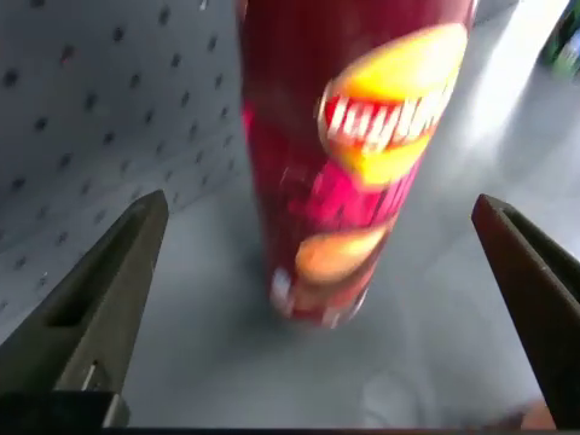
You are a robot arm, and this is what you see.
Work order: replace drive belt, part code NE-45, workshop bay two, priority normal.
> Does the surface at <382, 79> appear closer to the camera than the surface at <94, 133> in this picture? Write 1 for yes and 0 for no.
1
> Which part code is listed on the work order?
NE-45
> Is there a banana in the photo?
No, there is no banana in view.
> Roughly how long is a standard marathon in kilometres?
A standard marathon is about 42.2 kilometres long.
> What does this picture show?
A blurry close-up shows a shiny dark red cylindrical container with yellow-orange markings between two dark gripper fingers, beside a grey panel dotted with holes.
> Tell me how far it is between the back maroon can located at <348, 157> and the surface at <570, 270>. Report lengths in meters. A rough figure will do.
0.07 m
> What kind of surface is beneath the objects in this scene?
It is a plain, smooth-looking grey surface.
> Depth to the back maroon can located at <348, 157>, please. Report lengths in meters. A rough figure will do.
0.12 m
